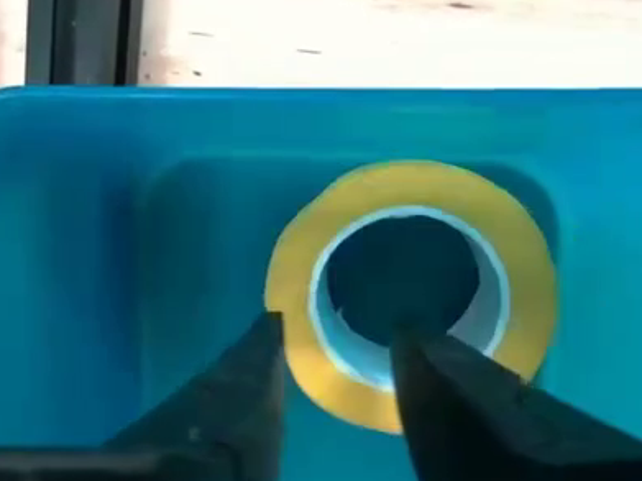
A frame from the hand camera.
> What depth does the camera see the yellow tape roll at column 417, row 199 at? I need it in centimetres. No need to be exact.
11 centimetres
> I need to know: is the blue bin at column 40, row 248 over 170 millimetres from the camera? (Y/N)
N
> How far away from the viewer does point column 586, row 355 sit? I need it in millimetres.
138 millimetres
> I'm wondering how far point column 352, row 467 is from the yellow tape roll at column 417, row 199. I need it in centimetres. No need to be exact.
8 centimetres
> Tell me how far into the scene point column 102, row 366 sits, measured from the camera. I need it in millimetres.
134 millimetres
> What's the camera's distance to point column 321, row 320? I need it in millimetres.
120 millimetres
